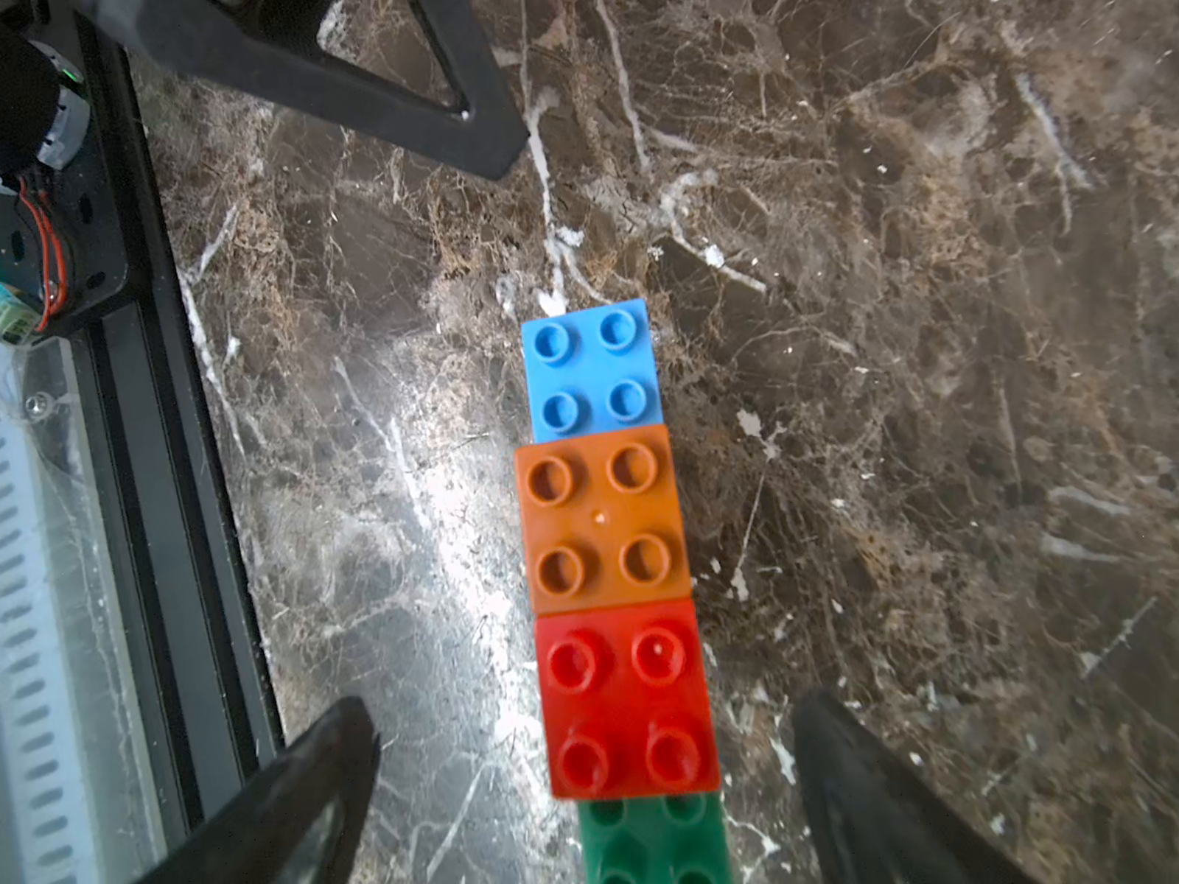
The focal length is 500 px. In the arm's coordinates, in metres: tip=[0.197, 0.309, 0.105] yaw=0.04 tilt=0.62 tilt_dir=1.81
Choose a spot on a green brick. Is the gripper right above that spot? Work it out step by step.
Green brick: pixel (653, 842)
Spot straight below the gripper: (585, 723)
Gap right in the picture ~ 0.013 m
Gap up in the picture ~ -0.024 m
Picture right, in the arm's axes = (cos(yaw), sin(yaw)) = (cos(0.04), sin(0.04)) = (0.999, 0.040)
Picture up, in the arm's axes = (-sin(yaw), cos(yaw)) = (-0.040, 0.999)
Move = gap right * picture right + gap up * picture up = 0.013 * (0.999, 0.040) + (-0.024) * (-0.040, 0.999) = (0.014, -0.023) m
New position = tip + move = (0.197, 0.309) + (0.014, -0.023) = (0.211, 0.286) m
Length of the move = sqrt(0.014**2 + (-0.023)**2) = 0.027 m
Lined up (within 0.02 m)? 0.027 >= 0.02, so no
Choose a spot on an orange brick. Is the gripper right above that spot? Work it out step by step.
Orange brick: pixel (600, 521)
Spot straight below the gripper: (585, 723)
Gap right in the picture ~ 0.003 m
Gap up in the picture ~ 0.036 m
Picture right, in the arm's axes = (cos(yaw), sin(yaw)) = (cos(0.04), sin(0.04)) = (0.999, 0.040)
Picture up, in the arm's axes = (-sin(yaw), cos(yaw)) = (-0.040, 0.999)
Move = gap right * picture right + gap up * picture up = 0.003 * (0.999, 0.040) + 0.036 * (-0.040, 0.999) = (0.002, 0.036) m
New position = tip + move = (0.197, 0.309) + (0.002, 0.036) = (0.199, 0.345) m
Length of the move = sqrt(0.002**2 + 0.036**2) = 0.036 m
Lined up (within 0.02 m)? 0.036 >= 0.02, so no
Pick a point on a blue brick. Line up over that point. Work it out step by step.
Blue brick: pixel (592, 372)
Spot straight below the gripper: (585, 723)
Gap right in the picture ~ 0.000 m
Gap up in the picture ~ 0.069 m
Picture right, in the arm's axes = (cos(yaw), sin(yaw)) = (cos(0.04), sin(0.04)) = (0.999, 0.040)
Picture up, in the arm's axes = (-sin(yaw), cos(yaw)) = (-0.040, 0.999)
Move = gap right * picture right + gap up * picture up = 0.000 * (0.999, 0.040) + 0.069 * (-0.040, 0.999) = (-0.003, 0.069) m
New position = tip + move = (0.197, 0.309) + (-0.003, 0.069) = (0.194, 0.378) m
Length of the move = sqrt((-0.003)**2 + 0.069**2) = 0.069 m
Lined up to begin with (within 0.02 m)? 0.069 >= 0.02, so no
